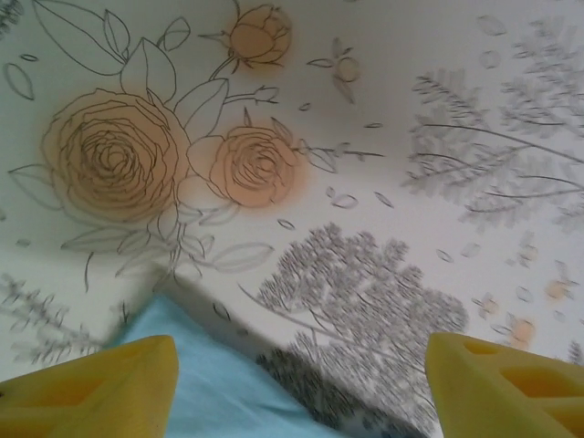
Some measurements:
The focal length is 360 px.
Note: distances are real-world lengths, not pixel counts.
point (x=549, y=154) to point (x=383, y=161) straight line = 7.5 centimetres
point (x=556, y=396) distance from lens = 6.7 centimetres
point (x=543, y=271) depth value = 15.6 centimetres
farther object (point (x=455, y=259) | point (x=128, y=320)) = point (x=455, y=259)
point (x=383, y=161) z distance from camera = 12.6 centimetres
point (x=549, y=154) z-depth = 14.4 centimetres
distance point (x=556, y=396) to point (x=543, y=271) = 10.8 centimetres
